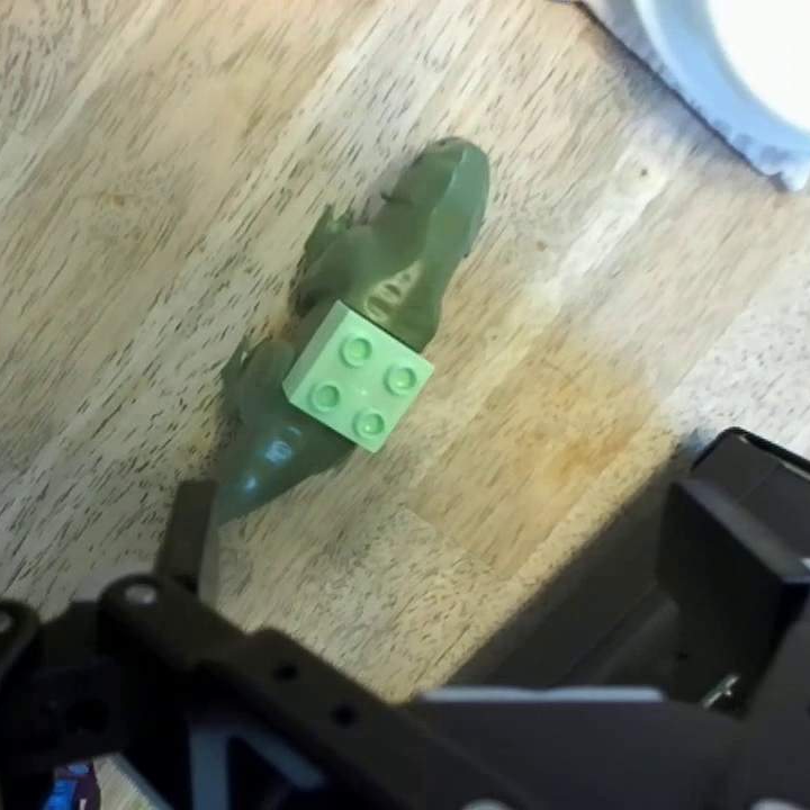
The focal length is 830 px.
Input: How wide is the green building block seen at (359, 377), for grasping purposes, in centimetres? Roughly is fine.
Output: 4 centimetres
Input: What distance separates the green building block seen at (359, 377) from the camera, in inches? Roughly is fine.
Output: 9 inches
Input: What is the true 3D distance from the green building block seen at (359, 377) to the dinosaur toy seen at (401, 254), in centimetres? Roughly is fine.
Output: 4 centimetres
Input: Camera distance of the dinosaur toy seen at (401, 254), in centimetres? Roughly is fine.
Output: 25 centimetres
